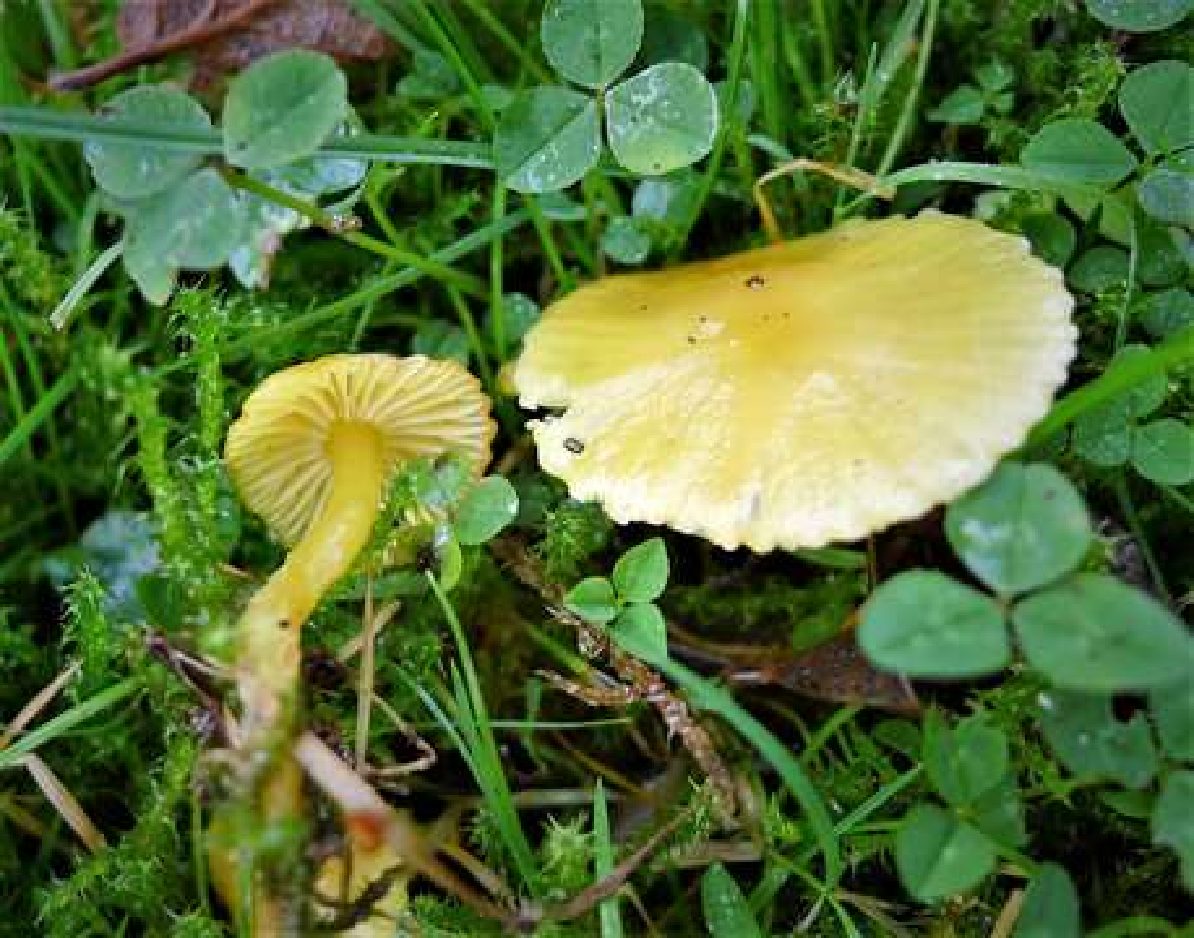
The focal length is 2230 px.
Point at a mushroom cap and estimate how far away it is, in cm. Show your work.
Location: (801, 379)
Opposite edges: (535, 426), (1072, 332)
Apparent span = √((1072 - 535)² + (426 - 332)²) = 545 px
Actual span ≈ 4.6 cm
Depth = focal length × actual span / apparent span = 2230 × 4.6 / 545 = 18.8 cm
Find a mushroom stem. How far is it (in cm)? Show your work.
Location: (308, 574)
Opposite edges: (246, 736), (374, 431)
Apparent span = √((374 - 246)² + (736 - 431)²) = 331 px
Actual span ≈ 2.9 cm
Depth = focal length × actual span / apparent span = 2230 × 2.9 / 331 = 19.5 cm
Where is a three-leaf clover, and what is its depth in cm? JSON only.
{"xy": [629, 600], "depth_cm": 19.3}
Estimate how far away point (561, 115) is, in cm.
20.2
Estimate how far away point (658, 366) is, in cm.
19.4
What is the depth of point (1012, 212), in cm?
21.0
